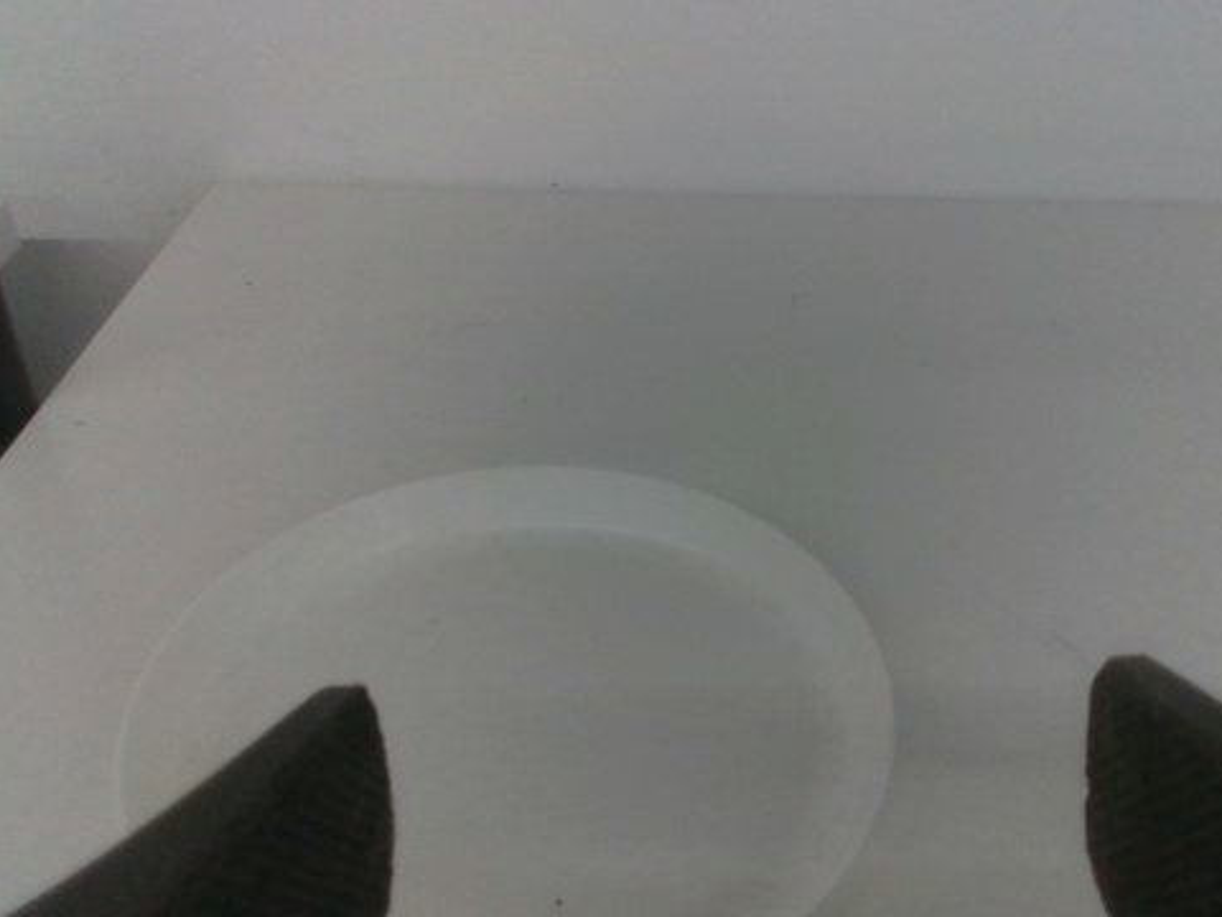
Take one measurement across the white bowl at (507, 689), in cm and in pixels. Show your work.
True size ≈ 19.8 cm
Edge pixels: (141, 691), (889, 691)
Size in the image = 889 - 141 = 748 px
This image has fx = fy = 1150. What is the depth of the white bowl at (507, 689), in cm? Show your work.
Depth = focal length · true size / size in the image = 1150 · 19.8 / 748 = 30.4 cm
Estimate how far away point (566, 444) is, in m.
0.432
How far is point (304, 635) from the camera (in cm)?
33.7
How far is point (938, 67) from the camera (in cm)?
59.5
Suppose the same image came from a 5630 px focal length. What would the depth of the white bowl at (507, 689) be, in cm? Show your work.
Depth = focal length · true size / size in the image = 5630 · 19.8 / 748 = 149.0 cm
